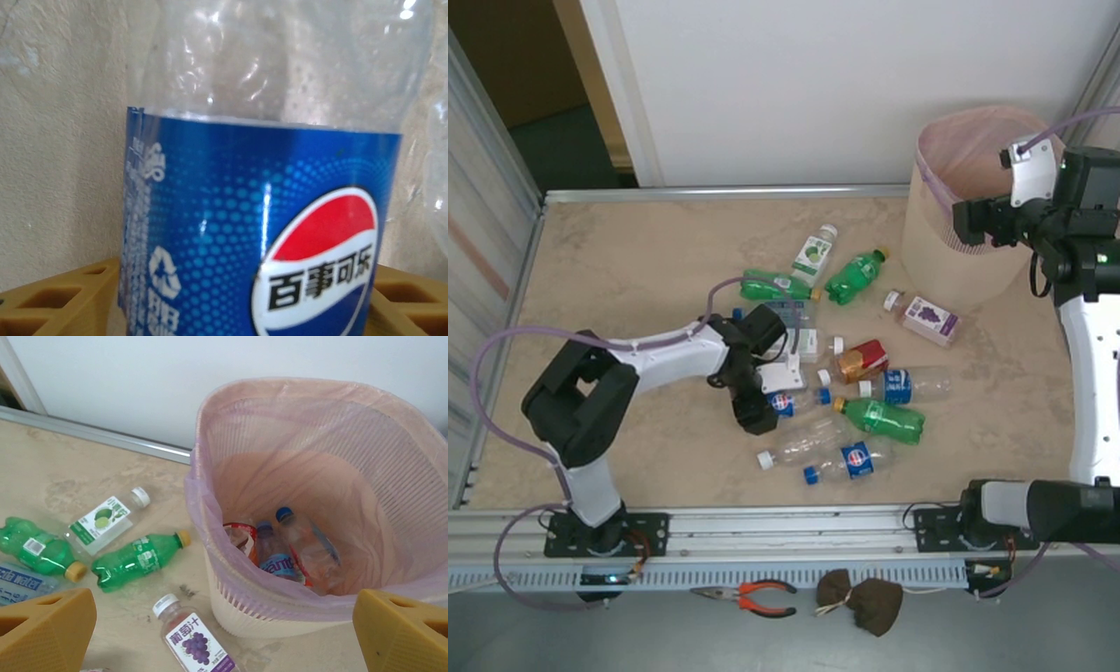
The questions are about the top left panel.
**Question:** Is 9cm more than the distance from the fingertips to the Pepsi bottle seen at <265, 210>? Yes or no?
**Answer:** yes

